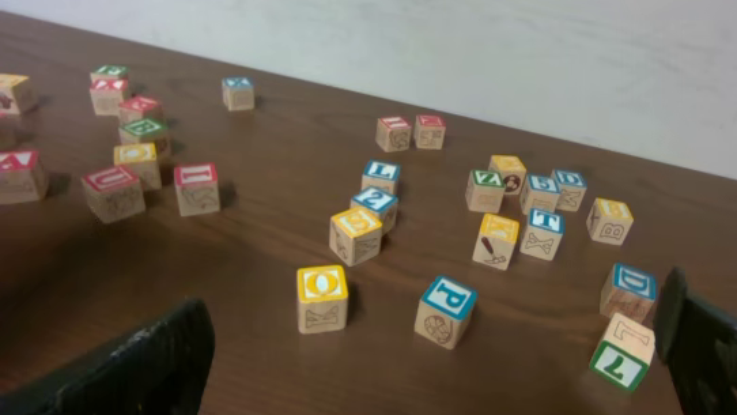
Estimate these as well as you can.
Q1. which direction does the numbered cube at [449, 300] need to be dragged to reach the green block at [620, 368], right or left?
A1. Right.

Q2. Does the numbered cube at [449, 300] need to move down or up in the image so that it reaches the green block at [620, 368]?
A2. Down.

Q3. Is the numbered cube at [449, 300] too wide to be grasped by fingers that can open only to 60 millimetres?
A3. No.

